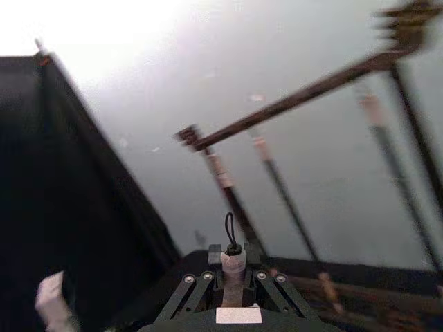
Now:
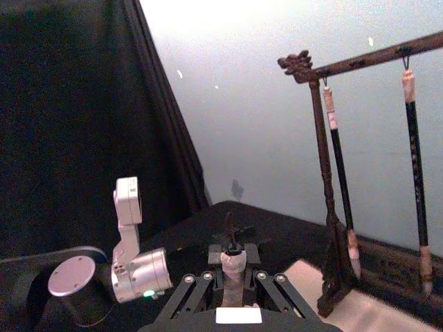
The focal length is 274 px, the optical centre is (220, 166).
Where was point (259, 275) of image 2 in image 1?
on the gripper
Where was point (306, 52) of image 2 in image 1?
[191, 127]
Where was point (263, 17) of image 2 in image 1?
[176, 87]
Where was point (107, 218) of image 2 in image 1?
[75, 298]
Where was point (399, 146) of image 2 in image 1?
[309, 179]
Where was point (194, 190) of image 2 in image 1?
[162, 247]
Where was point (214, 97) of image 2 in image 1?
[157, 158]
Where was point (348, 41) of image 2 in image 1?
[243, 100]
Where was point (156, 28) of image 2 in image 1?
[95, 104]
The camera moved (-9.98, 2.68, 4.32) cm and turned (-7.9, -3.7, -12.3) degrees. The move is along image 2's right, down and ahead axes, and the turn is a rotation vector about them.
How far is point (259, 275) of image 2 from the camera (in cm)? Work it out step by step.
Match in image 1: it moves with the camera, so can't triangulate
Depth: about 13.7 cm
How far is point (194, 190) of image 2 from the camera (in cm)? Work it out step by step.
Match in image 1: (162, 247)
Lens distortion: small
With the camera's turn undone = (162, 247) rotated by (7.9, 3.7, 12.3) degrees = (170, 195)
Shift in x = 170 - 194 = -24 px
Pixels from centre = 170 - 220 = -50 px
Depth = (focal length * move right - pixels from centre * move ahead) / shift = (274 * (-9.98) - (-50) * 4.32) / (-24) = (-2734.52 - (-216)) / (-24) = -2518.52 / (-24) = 104.9 cm
